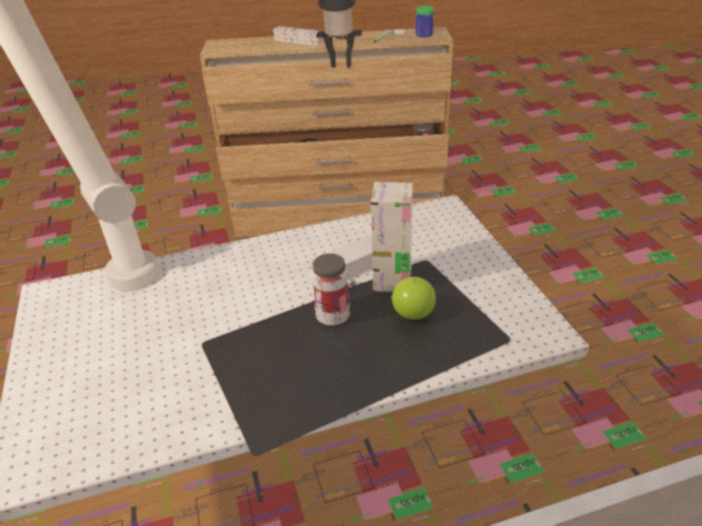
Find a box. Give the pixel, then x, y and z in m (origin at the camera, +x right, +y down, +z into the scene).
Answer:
(391, 233), at (0.072, -0.052, 1.100)

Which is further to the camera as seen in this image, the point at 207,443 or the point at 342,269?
the point at 342,269

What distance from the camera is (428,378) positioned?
100.6 centimetres

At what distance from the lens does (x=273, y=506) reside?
5.268 ft

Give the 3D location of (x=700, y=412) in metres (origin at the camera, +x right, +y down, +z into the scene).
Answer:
(1.015, 0.435, 1.783)

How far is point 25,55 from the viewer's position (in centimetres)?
92.7

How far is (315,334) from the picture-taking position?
1.098 m

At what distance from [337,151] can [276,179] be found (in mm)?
289

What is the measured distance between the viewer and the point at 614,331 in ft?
6.752

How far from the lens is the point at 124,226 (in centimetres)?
115.9

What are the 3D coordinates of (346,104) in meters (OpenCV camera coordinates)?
(-0.019, -0.594, 2.301)

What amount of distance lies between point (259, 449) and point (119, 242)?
51.2 cm

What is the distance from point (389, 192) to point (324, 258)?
164 millimetres

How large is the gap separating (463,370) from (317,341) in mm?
258

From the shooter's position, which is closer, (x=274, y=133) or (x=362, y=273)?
(x=362, y=273)

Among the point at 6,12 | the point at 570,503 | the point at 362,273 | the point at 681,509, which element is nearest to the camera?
the point at 570,503

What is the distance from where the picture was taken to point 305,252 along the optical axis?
4.260 feet

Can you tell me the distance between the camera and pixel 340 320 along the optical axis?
1106 millimetres

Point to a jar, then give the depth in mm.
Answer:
[330,288], 1055 mm
